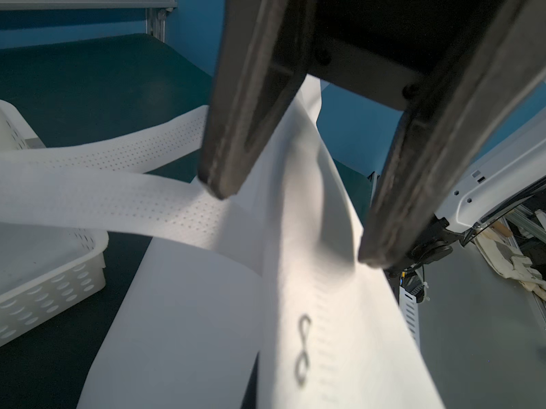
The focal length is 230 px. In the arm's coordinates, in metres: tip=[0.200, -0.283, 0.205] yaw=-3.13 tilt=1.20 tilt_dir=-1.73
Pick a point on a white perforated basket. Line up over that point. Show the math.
White perforated basket: pixel (28, 270)
Spot straight below the gripper: (207, 392)
Error right in the image ≈ -0.196 m
Error up in the image ≈ 0.088 m
Image right, in the arm's axes = (cos(yaw), sin(yaw)) = (cos(-3.13), sin(-3.13)) = (-1.000, -0.012)
Image up, in the arm's axes = (-sin(yaw), cos(yaw)) = (0.012, -1.000)
Move = error right · image right + error up · image up = -0.196 · (-1.000, -0.012) + 0.088 · (0.012, -1.000) = (0.197, -0.086) m
Target = tip + move = (0.200, -0.283) + (0.197, -0.086) = (0.397, -0.369) m
Length of the move = √(0.197² + (-0.086)²) = 0.215 m
Already lined up (within 0.02 m)? 0.215 ≥ 0.02, so no
